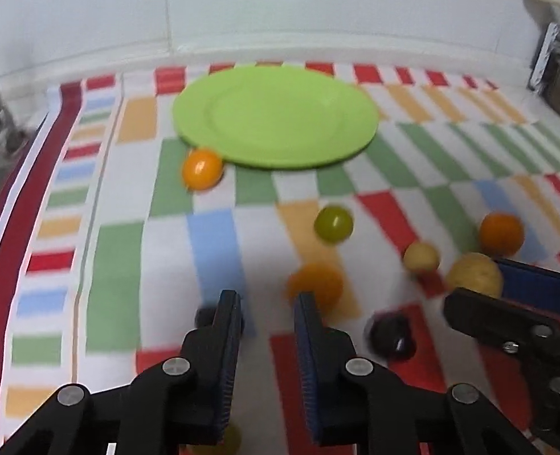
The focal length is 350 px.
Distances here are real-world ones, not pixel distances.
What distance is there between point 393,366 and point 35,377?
0.220 m

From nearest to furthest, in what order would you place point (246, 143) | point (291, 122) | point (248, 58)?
1. point (246, 143)
2. point (291, 122)
3. point (248, 58)

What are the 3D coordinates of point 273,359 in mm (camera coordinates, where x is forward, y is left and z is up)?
(192, 3, -76)

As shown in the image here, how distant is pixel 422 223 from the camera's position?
0.901ft

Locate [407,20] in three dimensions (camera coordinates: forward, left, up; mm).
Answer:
(452, -204, 320)

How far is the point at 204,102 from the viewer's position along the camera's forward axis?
14.39 inches

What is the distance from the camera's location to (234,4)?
1.265 ft

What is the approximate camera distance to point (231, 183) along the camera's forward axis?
292 millimetres

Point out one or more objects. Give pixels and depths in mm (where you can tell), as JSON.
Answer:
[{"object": "green plate", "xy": [276, 116], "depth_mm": 368}, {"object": "orange", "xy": [317, 284]}]

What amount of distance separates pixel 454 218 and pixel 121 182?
0.296m

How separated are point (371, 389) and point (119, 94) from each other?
453 mm

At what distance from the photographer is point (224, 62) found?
0.429m

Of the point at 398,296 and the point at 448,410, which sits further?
the point at 398,296

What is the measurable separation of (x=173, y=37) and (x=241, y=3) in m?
0.101

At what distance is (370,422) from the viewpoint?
6.2 cm

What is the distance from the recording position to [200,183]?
0.894 ft

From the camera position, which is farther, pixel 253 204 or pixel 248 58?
pixel 248 58

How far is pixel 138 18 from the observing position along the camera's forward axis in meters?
0.364
